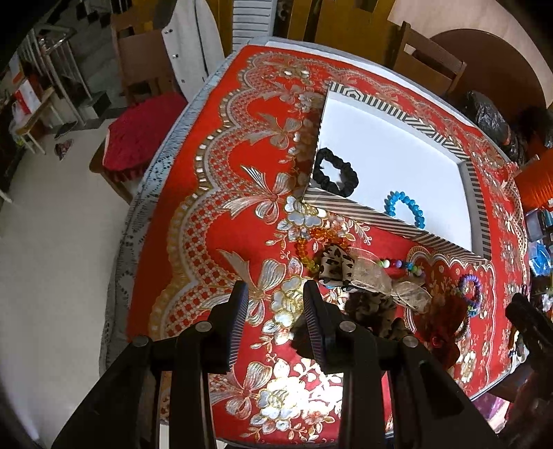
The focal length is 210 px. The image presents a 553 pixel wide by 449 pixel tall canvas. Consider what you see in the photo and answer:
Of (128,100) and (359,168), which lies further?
(128,100)

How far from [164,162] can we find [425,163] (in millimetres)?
411

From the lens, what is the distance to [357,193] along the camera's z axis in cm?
24.8

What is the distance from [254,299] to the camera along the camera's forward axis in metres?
0.20

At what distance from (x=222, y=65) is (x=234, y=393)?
538mm

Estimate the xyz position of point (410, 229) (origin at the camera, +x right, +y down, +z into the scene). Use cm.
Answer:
(15.3, -0.3, 21.1)

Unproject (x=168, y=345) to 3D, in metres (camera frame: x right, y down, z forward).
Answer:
(-0.044, 0.047, 0.070)

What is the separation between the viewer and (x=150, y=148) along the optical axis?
617 millimetres

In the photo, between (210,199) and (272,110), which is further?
(272,110)

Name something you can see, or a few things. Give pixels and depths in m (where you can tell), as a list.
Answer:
- gauzy bow (370, 274): 0.176 m
- purple bead bracelet (471, 288)
- leopard scrunchie (337, 264): 0.200 m
- black scrunchie (336, 172): 0.253 m
- blue bead bracelet (404, 207)
- orange bead bracelet (311, 248)

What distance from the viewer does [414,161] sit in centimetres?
28.8

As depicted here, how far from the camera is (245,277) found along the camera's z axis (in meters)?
0.20

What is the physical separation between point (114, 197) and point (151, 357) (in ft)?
4.21

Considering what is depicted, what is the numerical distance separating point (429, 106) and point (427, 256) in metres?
0.46

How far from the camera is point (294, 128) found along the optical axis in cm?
27.5

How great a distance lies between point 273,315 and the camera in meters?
0.19

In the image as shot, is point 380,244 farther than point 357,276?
Yes

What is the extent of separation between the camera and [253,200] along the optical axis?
0.23m
